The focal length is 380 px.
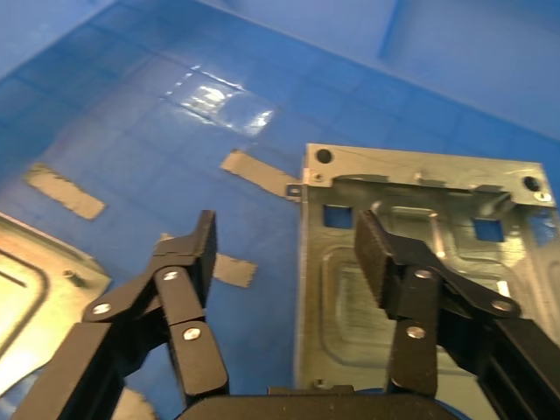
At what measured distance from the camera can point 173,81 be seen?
249 mm

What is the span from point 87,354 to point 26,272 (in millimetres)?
117

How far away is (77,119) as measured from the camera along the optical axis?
22.5cm

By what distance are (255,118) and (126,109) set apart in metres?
0.080

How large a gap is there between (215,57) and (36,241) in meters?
0.167

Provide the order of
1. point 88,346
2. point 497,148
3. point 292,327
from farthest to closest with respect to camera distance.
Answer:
point 497,148 → point 292,327 → point 88,346

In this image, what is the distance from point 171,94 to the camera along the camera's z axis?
9.58 inches

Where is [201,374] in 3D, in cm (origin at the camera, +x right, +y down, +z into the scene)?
(-1.7, 3.5, 8.0)

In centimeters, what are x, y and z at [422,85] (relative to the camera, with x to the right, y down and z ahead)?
(9.9, -8.7, 27.1)

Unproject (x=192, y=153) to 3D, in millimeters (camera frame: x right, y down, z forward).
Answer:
(-52, -33, 221)

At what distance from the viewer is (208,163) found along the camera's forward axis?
8.62 inches

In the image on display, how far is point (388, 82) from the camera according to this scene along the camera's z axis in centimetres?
27.1

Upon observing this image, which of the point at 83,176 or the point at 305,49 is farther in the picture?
the point at 305,49

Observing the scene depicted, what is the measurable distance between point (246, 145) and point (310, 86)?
69mm

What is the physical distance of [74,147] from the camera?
0.214 m

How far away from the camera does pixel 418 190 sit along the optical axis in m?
0.198

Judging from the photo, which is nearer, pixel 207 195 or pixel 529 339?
pixel 529 339

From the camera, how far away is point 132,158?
0.214 metres

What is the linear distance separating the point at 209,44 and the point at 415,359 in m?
0.255

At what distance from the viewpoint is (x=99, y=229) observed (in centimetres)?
18.9

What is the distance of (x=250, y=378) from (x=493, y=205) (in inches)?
5.83

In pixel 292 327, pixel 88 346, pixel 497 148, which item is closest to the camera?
pixel 88 346

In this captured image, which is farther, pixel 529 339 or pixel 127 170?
pixel 127 170
